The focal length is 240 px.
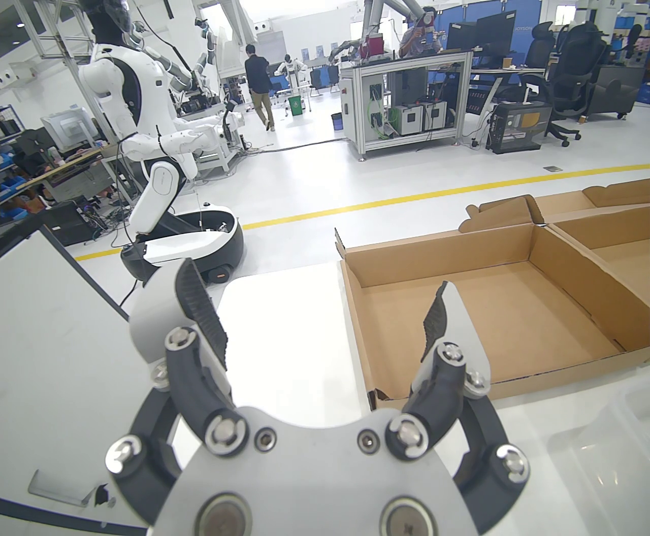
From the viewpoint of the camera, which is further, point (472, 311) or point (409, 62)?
point (409, 62)

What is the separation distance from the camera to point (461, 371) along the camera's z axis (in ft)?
0.240

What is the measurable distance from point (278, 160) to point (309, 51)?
335.6cm

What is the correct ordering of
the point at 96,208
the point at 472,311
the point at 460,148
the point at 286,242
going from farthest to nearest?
the point at 96,208, the point at 460,148, the point at 286,242, the point at 472,311

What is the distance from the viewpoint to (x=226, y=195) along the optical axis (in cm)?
283.9

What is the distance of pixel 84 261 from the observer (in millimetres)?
2276

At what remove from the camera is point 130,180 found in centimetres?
304.8

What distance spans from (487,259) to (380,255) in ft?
0.589

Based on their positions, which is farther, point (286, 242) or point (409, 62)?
point (409, 62)

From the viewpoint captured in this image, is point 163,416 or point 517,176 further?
point 517,176

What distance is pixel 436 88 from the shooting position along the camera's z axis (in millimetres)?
3060

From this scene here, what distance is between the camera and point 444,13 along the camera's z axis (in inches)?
108.72

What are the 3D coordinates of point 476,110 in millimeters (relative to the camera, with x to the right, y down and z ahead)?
(1904, -1900, 2729)

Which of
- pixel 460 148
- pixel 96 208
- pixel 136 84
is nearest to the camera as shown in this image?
pixel 136 84

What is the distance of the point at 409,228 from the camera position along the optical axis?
5.722 ft

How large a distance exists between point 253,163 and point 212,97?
1187 millimetres

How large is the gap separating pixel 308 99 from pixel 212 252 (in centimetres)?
562.6

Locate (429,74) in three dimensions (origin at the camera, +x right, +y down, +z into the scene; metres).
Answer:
(1.608, -2.756, 3.234)

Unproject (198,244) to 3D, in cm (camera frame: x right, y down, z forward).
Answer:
(-69.6, -16.2, 143.3)

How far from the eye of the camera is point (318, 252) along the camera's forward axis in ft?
5.657

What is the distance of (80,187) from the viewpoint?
300.7cm

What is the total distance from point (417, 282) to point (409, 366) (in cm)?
15.4

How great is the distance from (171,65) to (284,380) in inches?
151.54
